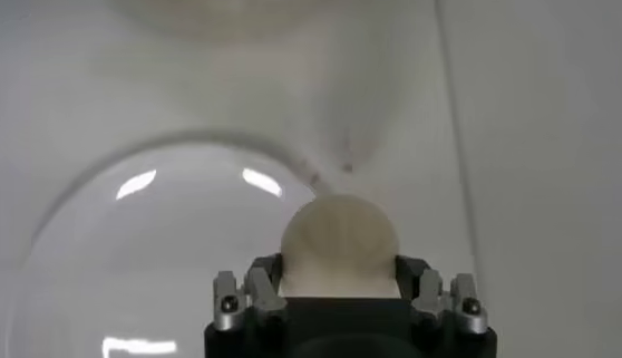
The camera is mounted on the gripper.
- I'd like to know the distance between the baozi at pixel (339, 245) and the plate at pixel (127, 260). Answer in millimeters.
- 220 millimeters
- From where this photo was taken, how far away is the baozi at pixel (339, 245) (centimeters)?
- 22.4 centimeters
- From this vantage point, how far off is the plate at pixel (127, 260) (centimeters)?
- 33.8 centimeters
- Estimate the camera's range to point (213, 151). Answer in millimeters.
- 362 millimeters
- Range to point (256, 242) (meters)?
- 0.364 meters
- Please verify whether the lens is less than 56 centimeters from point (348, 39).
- Yes
